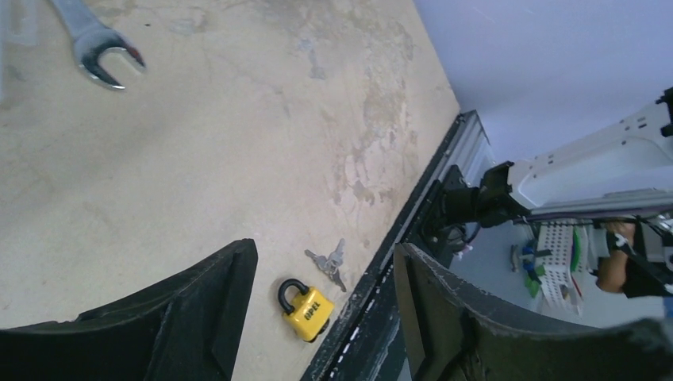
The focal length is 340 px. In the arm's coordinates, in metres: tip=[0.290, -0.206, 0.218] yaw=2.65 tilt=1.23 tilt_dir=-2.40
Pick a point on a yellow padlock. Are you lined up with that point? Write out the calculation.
Yellow padlock: at (307, 311)
Going straight down, the gripper lands at: (167, 263)
Gap right in the image ≈ 0.140 m
Gap up in the image ≈ -0.045 m
Image right, in the arm's axes = (cos(yaw), sin(yaw)) = (cos(2.65), sin(2.65)) = (-0.882, 0.472)
Image up, in the arm's axes = (-sin(yaw), cos(yaw)) = (-0.472, -0.882)
Move = gap right × image right + gap up × image up = 0.140 × (-0.882, 0.472) + (-0.045) × (-0.472, -0.882) = (-0.102, 0.106) m
Target = tip + move = (0.290, -0.206) + (-0.102, 0.106) = (0.188, -0.100) m
Distance to move = √((-0.102)² + 0.106²) = 0.147 m
Lined up (within 0.02 m)? 0.147 ≥ 0.02, so no
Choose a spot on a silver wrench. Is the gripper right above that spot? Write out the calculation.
Silver wrench: at (97, 39)
Going straight down, the gripper lands at: (167, 263)
Gap right in the image ≈ -0.082 m
Gap up in the image ≈ 0.172 m
Image right, in the arm's axes = (cos(yaw), sin(yaw)) = (cos(2.65), sin(2.65)) = (-0.882, 0.472)
Image up, in the arm's axes = (-sin(yaw), cos(yaw)) = (-0.472, -0.882)
Move = gap right × image right + gap up × image up = -0.082 × (-0.882, 0.472) + 0.172 × (-0.472, -0.882) = (-0.009, -0.190) m
Target = tip + move = (0.290, -0.206) + (-0.009, -0.190) = (0.281, -0.396) m
Distance to move = √((-0.009)² + (-0.190)²) = 0.190 m
Lined up (within 0.02 m)? 0.190 ≥ 0.02, so no
